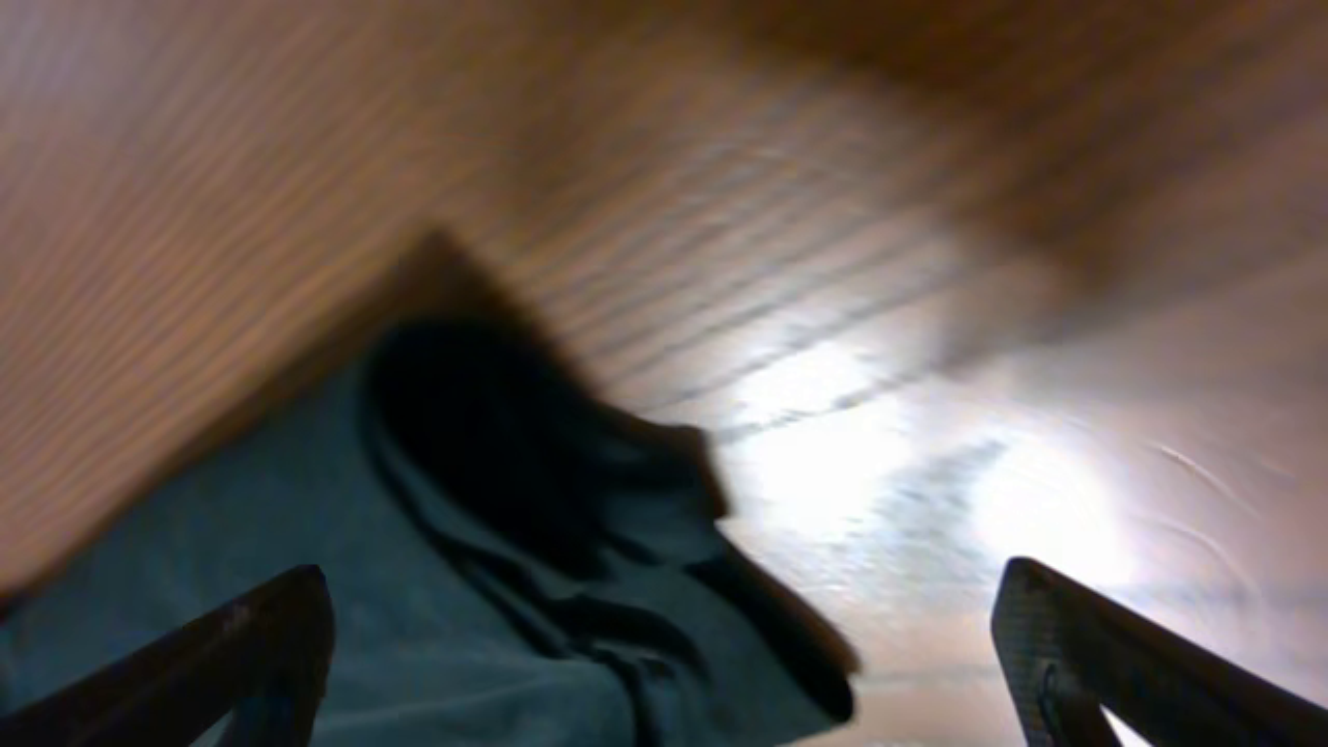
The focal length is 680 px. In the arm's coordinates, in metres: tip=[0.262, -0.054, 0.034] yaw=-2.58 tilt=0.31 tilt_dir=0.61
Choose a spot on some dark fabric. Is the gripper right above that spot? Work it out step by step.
Dark fabric: pixel (561, 619)
Going straight down, the gripper lands at: (733, 442)
Error right in the picture ~ -0.040 m
Error up in the picture ~ -0.055 m
Picture right, in the arm's axes = (cos(yaw), sin(yaw)) = (cos(-2.58), sin(-2.58)) = (-0.846, -0.533)
Picture up, in the arm's axes = (-sin(yaw), cos(yaw)) = (0.533, -0.846)
Move = error right * picture right + error up * picture up = -0.040 * (-0.846, -0.533) + (-0.055) * (0.533, -0.846) = (0.005, 0.068) m
Target = tip + move = (0.262, -0.054) + (0.005, 0.068) = (0.267, 0.014) m
Length of the move = sqrt(0.005**2 + 0.068**2) = 0.068 m
Lined up (within 0.02 m)? 0.068 >= 0.02, so no
